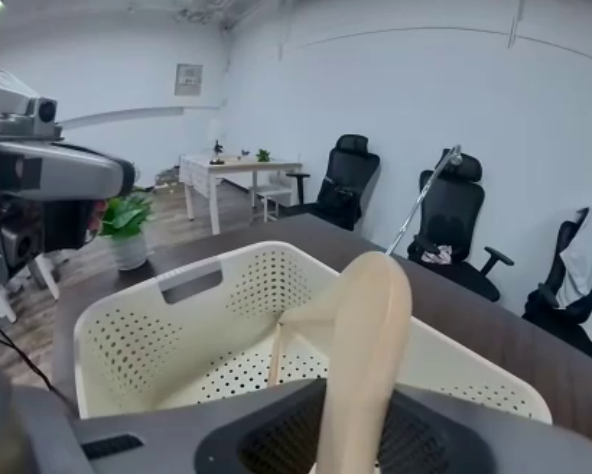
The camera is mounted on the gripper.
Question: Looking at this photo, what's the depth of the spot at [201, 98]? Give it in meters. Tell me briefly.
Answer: Roughly 3.91 metres from the viewpoint.

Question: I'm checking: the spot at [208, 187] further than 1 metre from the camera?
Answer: yep

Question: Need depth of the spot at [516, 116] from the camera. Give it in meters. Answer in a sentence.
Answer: It's 0.92 metres away.

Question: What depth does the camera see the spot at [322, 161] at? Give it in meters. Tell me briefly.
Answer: Roughly 2.42 metres from the viewpoint.

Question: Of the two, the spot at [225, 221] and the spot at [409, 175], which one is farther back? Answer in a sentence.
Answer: I'd go with the spot at [225, 221].

